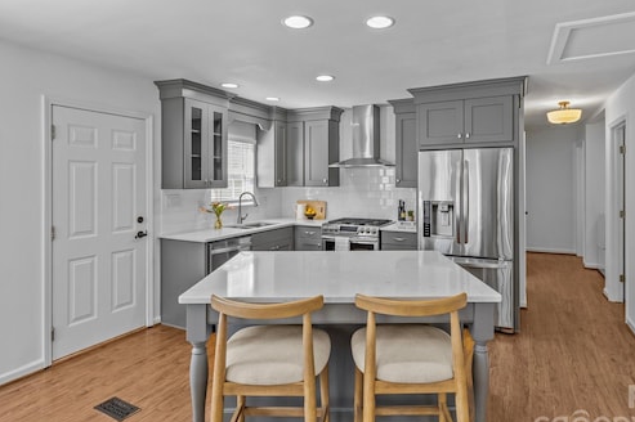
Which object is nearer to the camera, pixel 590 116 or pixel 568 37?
pixel 568 37

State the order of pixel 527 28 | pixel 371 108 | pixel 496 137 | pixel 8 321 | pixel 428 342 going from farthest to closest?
pixel 371 108
pixel 496 137
pixel 8 321
pixel 527 28
pixel 428 342

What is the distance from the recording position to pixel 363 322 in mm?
2044

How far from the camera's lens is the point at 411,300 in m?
1.95

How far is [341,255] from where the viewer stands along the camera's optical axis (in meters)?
2.97

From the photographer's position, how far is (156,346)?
377cm

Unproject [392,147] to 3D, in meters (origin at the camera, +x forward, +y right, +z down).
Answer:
(5.31, 0.98, -0.84)

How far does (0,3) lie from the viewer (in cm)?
238

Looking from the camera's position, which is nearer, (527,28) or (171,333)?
(527,28)

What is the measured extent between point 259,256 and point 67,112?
79.5 inches

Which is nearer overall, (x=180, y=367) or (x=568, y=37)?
(x=568, y=37)

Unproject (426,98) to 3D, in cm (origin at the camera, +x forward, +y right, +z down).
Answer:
(416, 114, -117)

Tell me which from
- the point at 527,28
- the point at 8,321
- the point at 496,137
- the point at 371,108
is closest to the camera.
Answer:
the point at 527,28

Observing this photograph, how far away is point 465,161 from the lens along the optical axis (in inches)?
155

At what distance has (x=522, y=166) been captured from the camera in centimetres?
407

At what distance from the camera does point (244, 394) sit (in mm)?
1945

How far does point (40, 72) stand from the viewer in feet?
10.7

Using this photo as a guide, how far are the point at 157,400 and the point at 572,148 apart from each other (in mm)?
7689

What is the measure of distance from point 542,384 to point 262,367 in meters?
2.13

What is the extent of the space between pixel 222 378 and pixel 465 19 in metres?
2.36

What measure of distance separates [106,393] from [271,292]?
1.72 m

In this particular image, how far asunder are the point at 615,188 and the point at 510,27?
3.08 m

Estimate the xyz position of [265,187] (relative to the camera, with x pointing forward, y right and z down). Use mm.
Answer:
(5706, -688, -335)
